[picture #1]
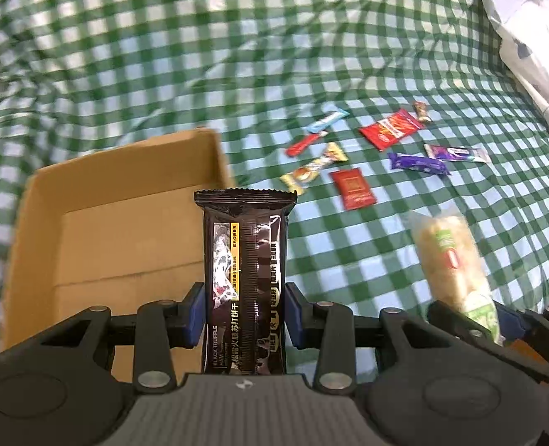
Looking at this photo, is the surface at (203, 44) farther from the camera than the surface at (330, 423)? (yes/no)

yes

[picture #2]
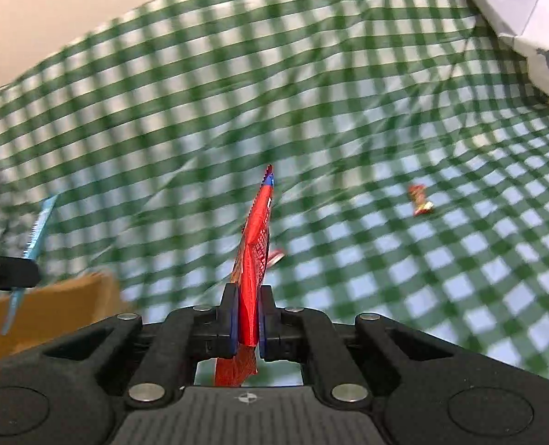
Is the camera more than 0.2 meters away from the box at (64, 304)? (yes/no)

yes

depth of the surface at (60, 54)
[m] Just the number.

0.536

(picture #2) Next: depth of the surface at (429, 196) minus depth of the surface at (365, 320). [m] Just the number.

0.437

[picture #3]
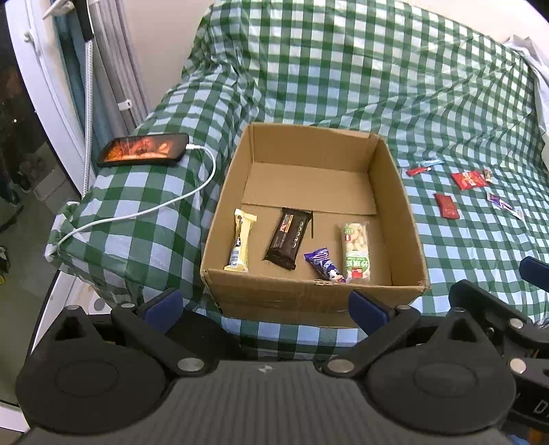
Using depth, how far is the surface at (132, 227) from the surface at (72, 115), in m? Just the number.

0.860

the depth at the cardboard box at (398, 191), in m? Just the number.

0.384

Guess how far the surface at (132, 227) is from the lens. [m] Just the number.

0.298

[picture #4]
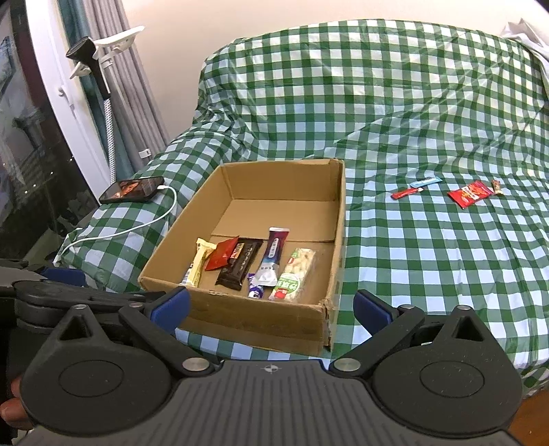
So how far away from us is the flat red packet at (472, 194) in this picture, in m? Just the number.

0.500

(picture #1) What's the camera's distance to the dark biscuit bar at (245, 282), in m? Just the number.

0.145

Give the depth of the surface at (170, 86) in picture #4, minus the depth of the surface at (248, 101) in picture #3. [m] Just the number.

0.310

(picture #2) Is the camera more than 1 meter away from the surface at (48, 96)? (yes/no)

no

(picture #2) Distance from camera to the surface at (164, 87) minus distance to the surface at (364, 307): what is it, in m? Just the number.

0.171

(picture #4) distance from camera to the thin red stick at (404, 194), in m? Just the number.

0.562

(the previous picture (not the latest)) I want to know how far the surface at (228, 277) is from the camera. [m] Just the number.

0.285

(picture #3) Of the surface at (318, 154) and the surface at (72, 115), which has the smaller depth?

surface at (318, 154)

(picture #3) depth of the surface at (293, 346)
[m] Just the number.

0.366

